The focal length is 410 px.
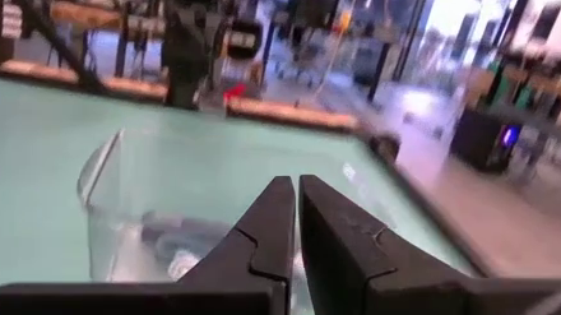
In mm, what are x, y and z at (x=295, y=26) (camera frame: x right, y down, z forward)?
(134, -1228, 3714)

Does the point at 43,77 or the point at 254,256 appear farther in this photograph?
the point at 43,77

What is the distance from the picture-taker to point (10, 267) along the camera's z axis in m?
0.353

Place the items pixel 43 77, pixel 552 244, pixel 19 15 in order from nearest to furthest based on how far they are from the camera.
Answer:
1. pixel 19 15
2. pixel 43 77
3. pixel 552 244

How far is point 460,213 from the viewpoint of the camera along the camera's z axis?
8.343 feet

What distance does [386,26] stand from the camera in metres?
3.995

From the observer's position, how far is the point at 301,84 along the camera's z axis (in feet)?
13.154

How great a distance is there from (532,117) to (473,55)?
1.364 m

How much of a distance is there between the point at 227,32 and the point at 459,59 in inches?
168.84

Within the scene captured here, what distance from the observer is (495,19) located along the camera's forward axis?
4.125 meters

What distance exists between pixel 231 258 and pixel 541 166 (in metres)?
3.826

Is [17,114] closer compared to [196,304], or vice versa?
[196,304]

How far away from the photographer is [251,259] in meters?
0.064

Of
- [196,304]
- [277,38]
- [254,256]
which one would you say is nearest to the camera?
[196,304]

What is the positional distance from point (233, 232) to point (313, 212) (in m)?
0.019

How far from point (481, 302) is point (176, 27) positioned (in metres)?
0.565

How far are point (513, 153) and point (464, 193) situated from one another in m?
0.771

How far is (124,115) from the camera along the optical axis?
2.263ft

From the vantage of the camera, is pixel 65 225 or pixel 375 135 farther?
pixel 375 135

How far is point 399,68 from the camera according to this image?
4.247 metres

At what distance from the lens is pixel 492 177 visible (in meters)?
3.191

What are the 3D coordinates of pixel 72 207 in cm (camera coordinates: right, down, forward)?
(-23.1, 5.5, 44.6)

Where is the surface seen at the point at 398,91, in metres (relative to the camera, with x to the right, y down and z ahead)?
(1.280, -0.730, 4.434)
